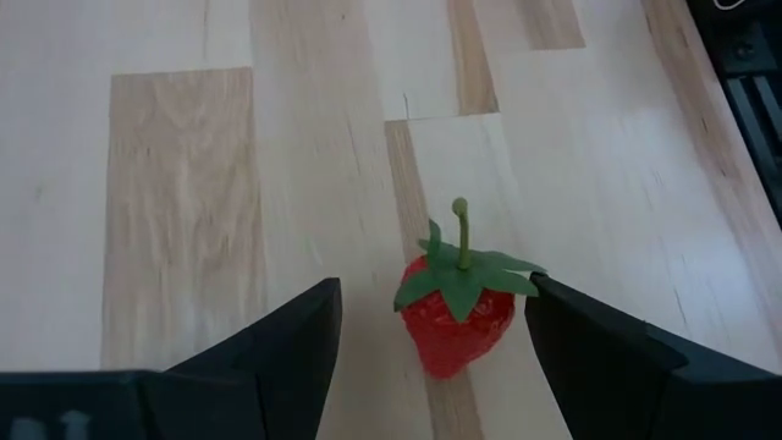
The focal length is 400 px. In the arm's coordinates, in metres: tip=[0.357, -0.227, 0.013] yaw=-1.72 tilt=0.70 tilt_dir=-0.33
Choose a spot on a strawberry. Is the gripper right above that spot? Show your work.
Strawberry: at (458, 306)
Spot straight below the gripper: (431, 293)
Gap right in the image ≈ 0.002 m
Gap up in the image ≈ -0.006 m
Image right, in the arm's axes = (cos(yaw), sin(yaw)) = (cos(-1.72), sin(-1.72)) = (-0.149, -0.989)
Image up, in the arm's axes = (-sin(yaw), cos(yaw)) = (0.989, -0.149)
Move = gap right × image right + gap up × image up = 0.002 × (-0.149, -0.989) + (-0.006) × (0.989, -0.149) = (-0.006, -0.001) m
New position = tip + move = (0.357, -0.227) + (-0.006, -0.001) = (0.351, -0.228) m
Distance to move = √((-0.006)² + (-0.001)²) = 0.006 m
Lined up (within 0.02 m)? 0.006 < 0.02, so yes
